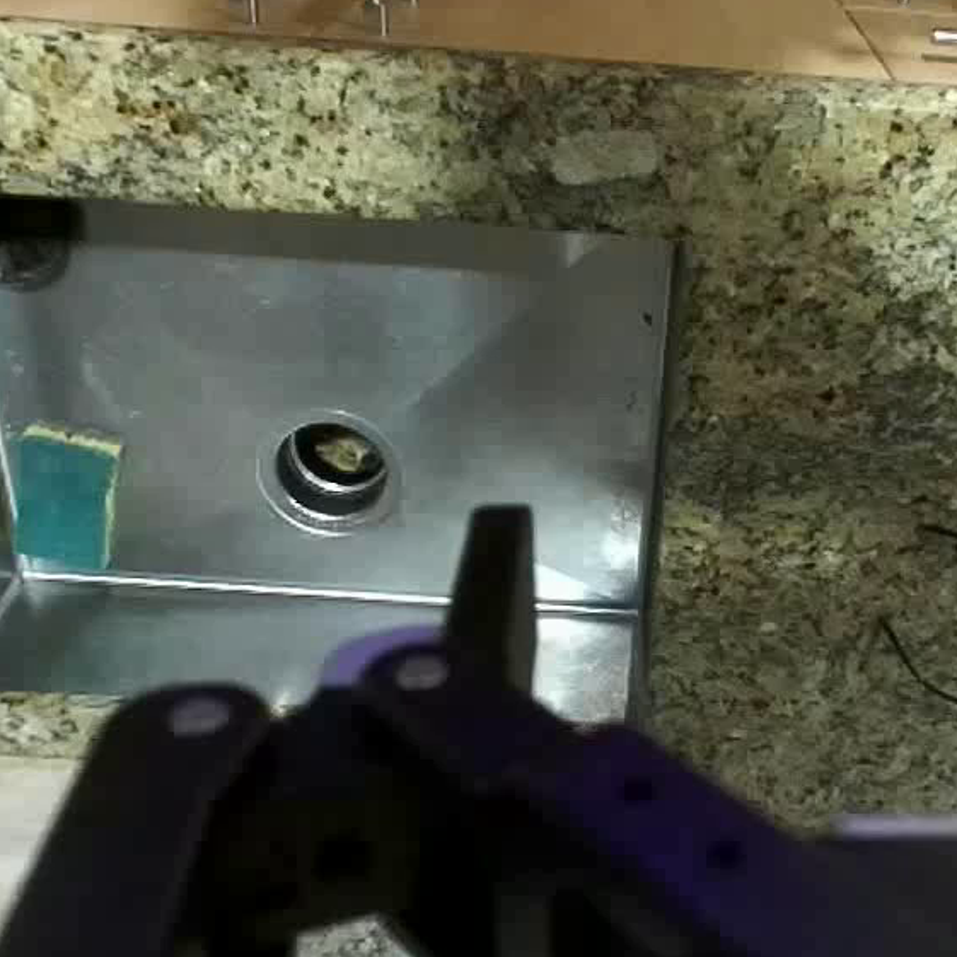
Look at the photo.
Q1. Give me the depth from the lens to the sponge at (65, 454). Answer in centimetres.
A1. About 97.8 centimetres

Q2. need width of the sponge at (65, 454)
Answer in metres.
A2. About 0.075 metres

